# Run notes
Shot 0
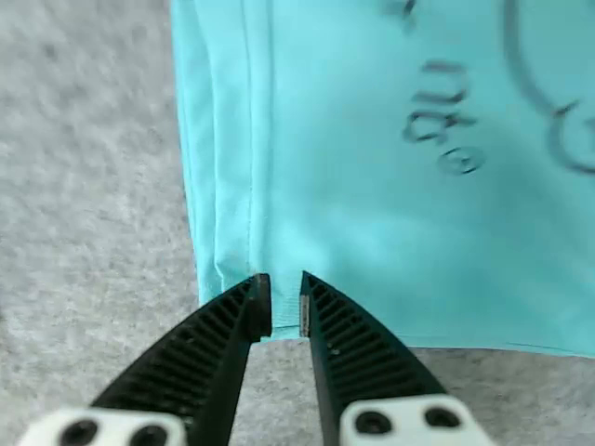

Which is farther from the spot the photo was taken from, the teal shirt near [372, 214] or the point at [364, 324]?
the teal shirt near [372, 214]
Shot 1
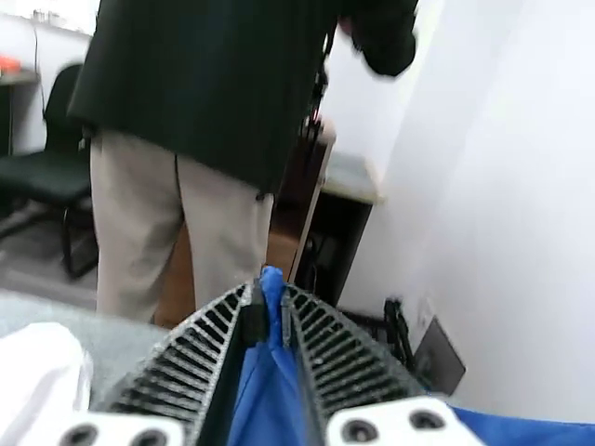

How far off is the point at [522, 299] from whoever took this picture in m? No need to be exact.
1.03 metres
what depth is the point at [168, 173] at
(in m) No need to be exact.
0.76 metres
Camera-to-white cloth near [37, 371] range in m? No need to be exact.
0.51 metres
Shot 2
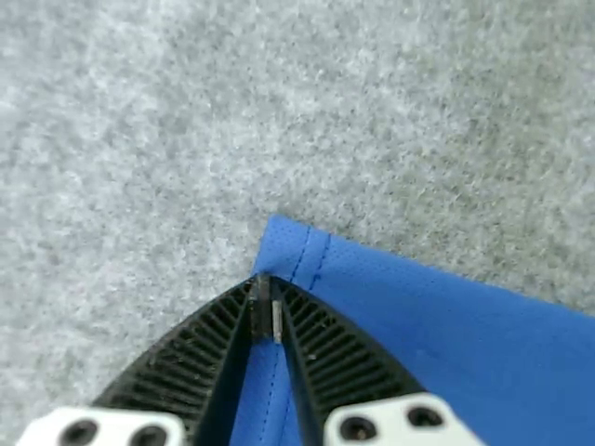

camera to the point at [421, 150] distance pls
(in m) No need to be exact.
0.14 metres
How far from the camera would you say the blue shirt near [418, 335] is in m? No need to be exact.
0.14 metres
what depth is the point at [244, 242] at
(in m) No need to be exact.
0.15 metres
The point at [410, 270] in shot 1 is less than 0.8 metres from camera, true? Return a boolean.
false
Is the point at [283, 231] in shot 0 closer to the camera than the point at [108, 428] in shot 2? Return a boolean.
false
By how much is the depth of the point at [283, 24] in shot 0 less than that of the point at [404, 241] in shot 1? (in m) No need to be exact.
1.43 metres
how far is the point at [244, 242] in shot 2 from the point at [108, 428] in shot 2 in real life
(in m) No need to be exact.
0.08 metres
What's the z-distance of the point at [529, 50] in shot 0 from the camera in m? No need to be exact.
0.13 metres
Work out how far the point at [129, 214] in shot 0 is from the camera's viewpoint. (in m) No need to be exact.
0.15 metres
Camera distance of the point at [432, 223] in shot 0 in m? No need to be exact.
0.15 metres
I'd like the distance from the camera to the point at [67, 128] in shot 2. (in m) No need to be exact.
0.14 metres
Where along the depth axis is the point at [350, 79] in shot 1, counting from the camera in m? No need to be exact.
1.56 metres
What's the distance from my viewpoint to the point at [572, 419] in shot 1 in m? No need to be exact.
0.83 metres
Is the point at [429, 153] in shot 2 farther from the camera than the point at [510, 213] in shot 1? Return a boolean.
false
